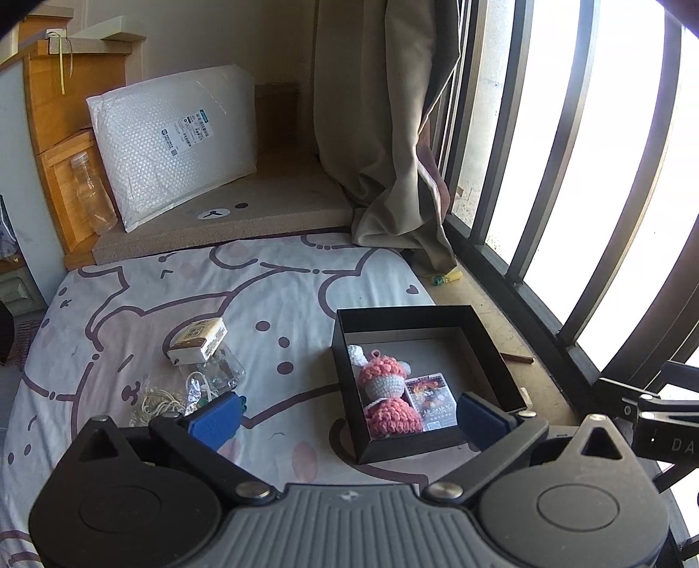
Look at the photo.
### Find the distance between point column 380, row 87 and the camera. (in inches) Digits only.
19.8

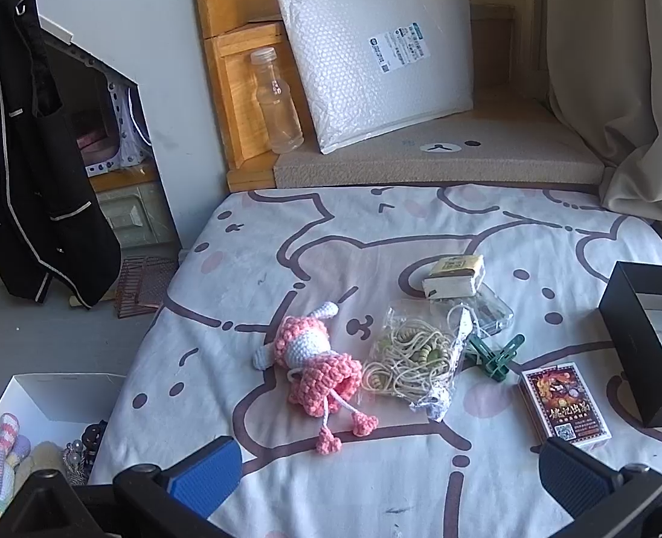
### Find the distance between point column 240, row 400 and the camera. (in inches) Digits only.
16.4

